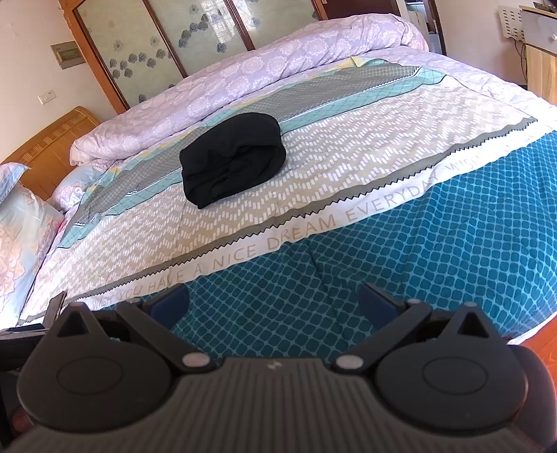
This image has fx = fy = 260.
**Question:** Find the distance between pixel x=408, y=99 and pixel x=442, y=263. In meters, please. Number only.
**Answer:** 0.433

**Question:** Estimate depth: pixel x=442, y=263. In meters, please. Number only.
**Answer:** 0.202

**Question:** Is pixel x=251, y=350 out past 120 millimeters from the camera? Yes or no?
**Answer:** Yes.

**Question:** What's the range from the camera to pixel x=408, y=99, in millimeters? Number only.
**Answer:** 467

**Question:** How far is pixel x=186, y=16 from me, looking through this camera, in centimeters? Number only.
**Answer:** 160.9

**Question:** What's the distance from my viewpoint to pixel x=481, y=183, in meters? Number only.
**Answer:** 0.238

